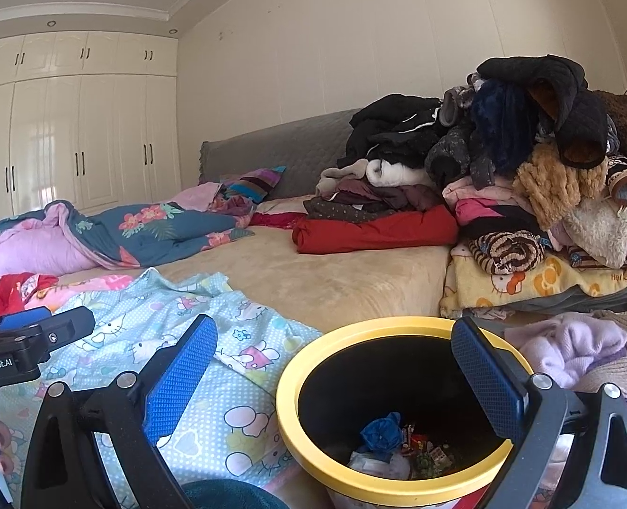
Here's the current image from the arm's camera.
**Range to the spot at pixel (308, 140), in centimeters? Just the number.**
169

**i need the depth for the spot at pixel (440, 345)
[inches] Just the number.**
14

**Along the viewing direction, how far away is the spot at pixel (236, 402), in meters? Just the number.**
0.30

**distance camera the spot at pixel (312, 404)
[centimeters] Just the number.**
31

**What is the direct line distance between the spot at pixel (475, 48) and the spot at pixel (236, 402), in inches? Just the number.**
72

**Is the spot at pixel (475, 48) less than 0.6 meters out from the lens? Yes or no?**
no

